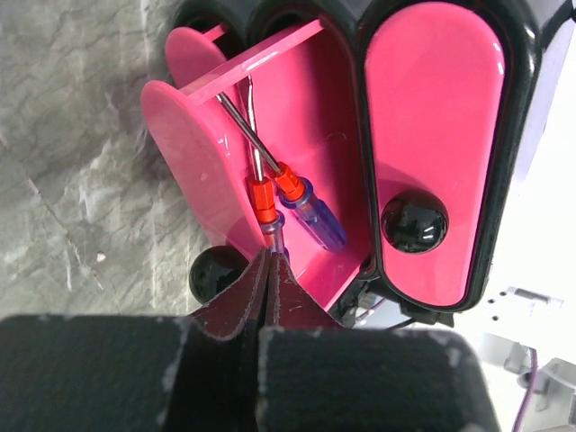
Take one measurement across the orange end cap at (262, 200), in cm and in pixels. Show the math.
Actual span ≈ 2.1 cm
Edges: (260, 181), (265, 222)
Apparent span = √((265 - 260)² + (222 - 181)²) = 41 px
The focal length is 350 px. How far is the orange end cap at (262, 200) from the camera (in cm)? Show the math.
Distance = focal length · actual span / apparent span = 350 · 2.1 / 41 = 17.9 cm
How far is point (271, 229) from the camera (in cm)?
17.9
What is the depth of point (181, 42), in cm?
17.7
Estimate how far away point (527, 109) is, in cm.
12.2
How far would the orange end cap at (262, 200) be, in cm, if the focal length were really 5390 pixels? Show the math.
Distance = focal length · actual span / apparent span = 5390 · 2.1 / 41 = 276.1 cm
